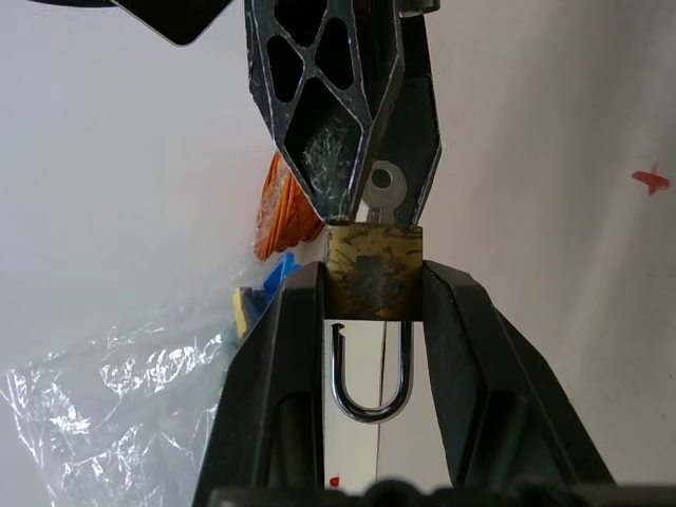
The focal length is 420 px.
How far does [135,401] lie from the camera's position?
50.7 cm

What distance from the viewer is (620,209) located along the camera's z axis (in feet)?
0.542

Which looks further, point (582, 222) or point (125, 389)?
point (125, 389)

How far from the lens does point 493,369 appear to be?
64mm

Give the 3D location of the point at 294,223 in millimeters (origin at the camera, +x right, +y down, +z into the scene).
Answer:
(-55, -42, 542)

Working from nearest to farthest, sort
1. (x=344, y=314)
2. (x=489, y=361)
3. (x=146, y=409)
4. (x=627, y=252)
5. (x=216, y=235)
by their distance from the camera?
(x=489, y=361)
(x=344, y=314)
(x=627, y=252)
(x=146, y=409)
(x=216, y=235)

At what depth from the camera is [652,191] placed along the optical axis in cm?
15.5

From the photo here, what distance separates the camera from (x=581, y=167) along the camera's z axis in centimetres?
18.9

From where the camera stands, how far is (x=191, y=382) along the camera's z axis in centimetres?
50.7

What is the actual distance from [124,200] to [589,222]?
2.148ft

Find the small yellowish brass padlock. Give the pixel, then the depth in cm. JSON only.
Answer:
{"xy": [372, 273], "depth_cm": 9.5}

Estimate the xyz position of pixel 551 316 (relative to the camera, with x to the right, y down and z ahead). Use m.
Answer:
(0.095, 0.027, 0.183)

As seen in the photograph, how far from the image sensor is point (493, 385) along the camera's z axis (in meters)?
0.062

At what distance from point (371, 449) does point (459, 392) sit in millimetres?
270

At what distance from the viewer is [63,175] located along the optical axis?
0.629 metres

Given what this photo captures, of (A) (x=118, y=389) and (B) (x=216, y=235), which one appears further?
(B) (x=216, y=235)

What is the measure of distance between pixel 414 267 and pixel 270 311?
1.44 inches

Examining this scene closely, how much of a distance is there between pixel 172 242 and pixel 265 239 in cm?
18.3
